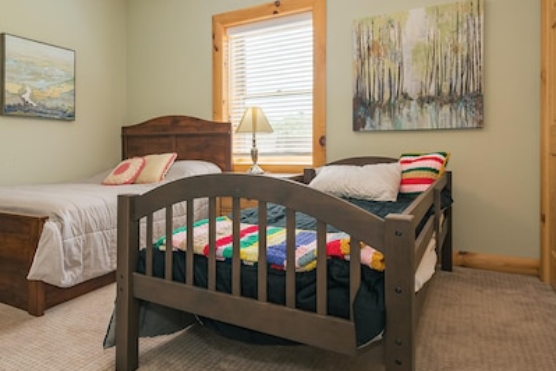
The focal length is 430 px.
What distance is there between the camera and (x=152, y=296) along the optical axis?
1.66 metres

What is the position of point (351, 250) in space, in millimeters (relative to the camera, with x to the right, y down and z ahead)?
(216, 189, 1336)

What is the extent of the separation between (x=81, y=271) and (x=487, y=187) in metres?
2.64

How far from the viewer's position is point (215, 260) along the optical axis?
1.57m

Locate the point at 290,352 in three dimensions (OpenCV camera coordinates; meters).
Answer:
(0.04, 0.70, 1.93)

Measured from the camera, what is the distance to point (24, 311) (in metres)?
2.26

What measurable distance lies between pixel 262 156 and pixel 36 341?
7.65 ft

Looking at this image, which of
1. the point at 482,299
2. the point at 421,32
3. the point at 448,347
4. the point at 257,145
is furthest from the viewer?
the point at 257,145

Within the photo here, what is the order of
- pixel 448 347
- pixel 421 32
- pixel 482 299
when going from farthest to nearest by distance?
pixel 421 32 → pixel 482 299 → pixel 448 347

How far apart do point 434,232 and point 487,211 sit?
3.39ft

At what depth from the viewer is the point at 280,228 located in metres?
1.85

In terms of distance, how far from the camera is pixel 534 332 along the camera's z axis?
2.19 meters

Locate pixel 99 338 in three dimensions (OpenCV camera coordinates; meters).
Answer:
(-0.83, 0.70, 2.00)

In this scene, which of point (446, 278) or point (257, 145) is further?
point (257, 145)

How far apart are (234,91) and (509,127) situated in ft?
7.29

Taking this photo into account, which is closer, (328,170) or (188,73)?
(328,170)

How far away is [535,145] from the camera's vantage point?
2903 millimetres

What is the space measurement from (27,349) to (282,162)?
7.75ft

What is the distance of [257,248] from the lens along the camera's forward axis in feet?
5.14

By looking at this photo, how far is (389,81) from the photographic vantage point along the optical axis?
320 centimetres

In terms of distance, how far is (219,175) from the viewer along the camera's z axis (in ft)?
4.99

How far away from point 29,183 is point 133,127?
1167 millimetres

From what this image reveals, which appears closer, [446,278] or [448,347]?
[448,347]
